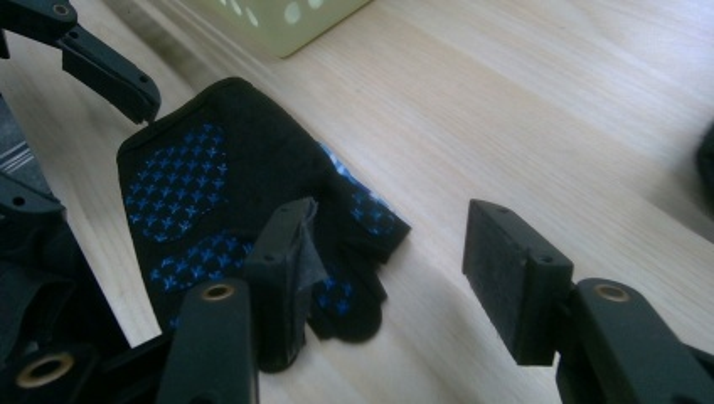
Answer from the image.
**Question:** If you measured from the camera, would the spot at pixel (472,377) or the spot at pixel (652,174) be closer? Reply in plain English.
**Answer:** That's the spot at pixel (472,377).

**Question:** Check which of the spot at pixel (386,202) and the spot at pixel (322,100) is farther from the camera. Reply in plain English.
**Answer:** It's the spot at pixel (322,100).

**Question:** Guess how far the spot at pixel (507,88) is from the lens. In m, please. Reply in plain English.
**Answer:** Somewhere near 0.170 metres.

**Question:** is the camera less than 0.07 metres away from the spot at pixel (354,315)
(Y/N)
**Answer:** N

**Question:** What depth does the camera see the spot at pixel (98,325) at? In m, please. Reply in plain English.
**Answer:** Roughly 0.250 metres.

**Question:** how far away is the spot at pixel (354,315) from the spot at pixel (98,325)
In m, please. Reply in plain English.
**Answer:** My estimate is 0.222 metres.

